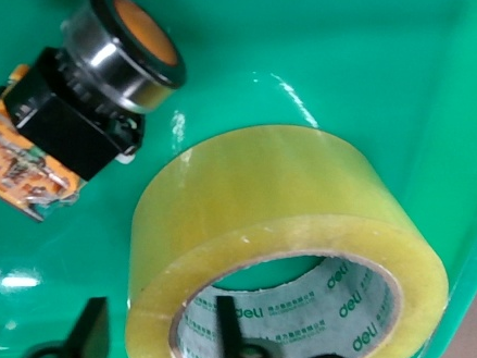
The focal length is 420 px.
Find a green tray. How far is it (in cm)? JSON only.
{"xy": [326, 4], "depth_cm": 12.5}
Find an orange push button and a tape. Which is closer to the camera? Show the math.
Orange push button: pixel (124, 46), depth ≈ 9.9 cm
Tape: pixel (271, 188), depth ≈ 12.5 cm
Compare the depths: 9.9 < 12.5
Closer to the camera: orange push button
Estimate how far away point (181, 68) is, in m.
0.115
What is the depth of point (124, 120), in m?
0.118
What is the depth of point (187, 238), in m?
0.124
